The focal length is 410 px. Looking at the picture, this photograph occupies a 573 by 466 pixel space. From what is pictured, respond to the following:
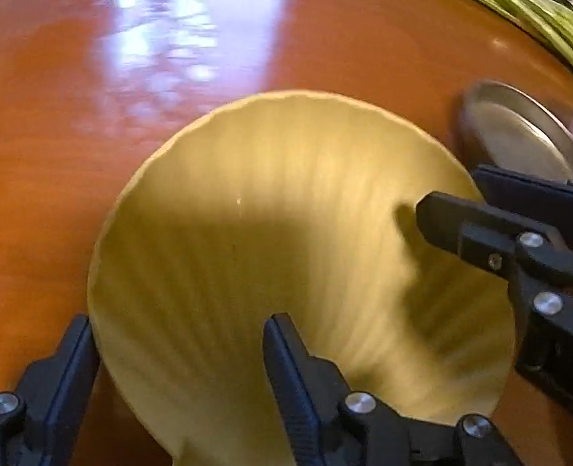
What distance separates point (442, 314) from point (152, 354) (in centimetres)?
10.6

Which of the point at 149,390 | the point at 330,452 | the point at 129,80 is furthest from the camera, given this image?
the point at 129,80

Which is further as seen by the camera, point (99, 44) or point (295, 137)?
point (99, 44)

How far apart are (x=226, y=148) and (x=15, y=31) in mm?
201

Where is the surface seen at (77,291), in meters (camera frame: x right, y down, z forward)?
(-0.078, 0.023, 0.140)

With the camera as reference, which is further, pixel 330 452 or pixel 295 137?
pixel 295 137

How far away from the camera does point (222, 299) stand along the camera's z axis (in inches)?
5.28

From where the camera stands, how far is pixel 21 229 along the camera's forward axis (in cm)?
14.4

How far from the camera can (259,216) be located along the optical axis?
0.475 ft

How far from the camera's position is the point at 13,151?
0.529ft

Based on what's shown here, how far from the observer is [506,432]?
15.6 cm

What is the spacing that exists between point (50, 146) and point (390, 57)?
0.776ft

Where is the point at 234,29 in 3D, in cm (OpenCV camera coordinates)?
(-2.9, -13.5, 24.9)

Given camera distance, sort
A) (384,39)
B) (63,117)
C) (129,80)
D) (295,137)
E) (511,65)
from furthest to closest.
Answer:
(511,65), (384,39), (129,80), (63,117), (295,137)

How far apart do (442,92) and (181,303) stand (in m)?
0.242

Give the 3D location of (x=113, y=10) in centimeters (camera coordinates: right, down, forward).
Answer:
(-11.2, -15.6, 23.5)

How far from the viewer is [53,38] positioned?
0.208 m

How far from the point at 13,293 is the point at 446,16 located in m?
0.433

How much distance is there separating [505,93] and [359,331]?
0.775 ft

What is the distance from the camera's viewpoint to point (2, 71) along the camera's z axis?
0.608ft

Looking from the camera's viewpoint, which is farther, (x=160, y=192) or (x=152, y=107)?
(x=152, y=107)

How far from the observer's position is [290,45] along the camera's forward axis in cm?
25.2

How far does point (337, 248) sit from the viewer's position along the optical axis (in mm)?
152
